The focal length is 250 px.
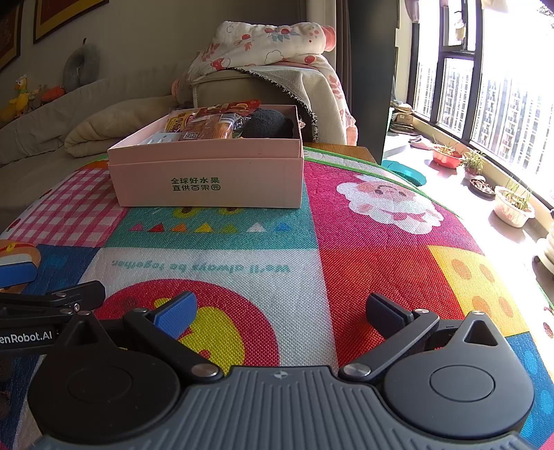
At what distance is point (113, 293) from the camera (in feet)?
0.509

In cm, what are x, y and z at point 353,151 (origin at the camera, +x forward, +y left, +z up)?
(41.0, -12.2, 13.7)

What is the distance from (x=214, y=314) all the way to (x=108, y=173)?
0.336 meters

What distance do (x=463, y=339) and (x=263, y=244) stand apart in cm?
15.9

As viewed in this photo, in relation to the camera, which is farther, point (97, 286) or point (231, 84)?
point (231, 84)

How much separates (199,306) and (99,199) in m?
0.232

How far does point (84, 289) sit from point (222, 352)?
0.099 meters

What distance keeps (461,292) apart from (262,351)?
0.149 meters

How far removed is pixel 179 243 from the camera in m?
0.202

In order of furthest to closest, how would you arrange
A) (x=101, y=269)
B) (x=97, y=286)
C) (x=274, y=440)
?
1. (x=101, y=269)
2. (x=97, y=286)
3. (x=274, y=440)

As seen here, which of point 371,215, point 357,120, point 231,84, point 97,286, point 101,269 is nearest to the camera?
point 97,286

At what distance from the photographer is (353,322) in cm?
14.3

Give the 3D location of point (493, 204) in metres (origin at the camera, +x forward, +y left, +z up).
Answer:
(1.383, -1.531, 0.203)

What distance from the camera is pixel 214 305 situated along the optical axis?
15.3 centimetres

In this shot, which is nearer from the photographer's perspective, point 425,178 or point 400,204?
point 400,204

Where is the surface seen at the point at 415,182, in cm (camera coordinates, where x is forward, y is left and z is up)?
(132.1, -77.1, 29.1)

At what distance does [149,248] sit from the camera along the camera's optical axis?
19.6 centimetres

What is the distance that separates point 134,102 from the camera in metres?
0.691

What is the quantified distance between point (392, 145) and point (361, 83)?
1654mm

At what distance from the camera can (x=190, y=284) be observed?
16.7cm

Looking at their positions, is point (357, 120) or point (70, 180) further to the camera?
point (357, 120)

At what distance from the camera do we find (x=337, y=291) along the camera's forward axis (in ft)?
0.534

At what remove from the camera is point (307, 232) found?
21.4cm
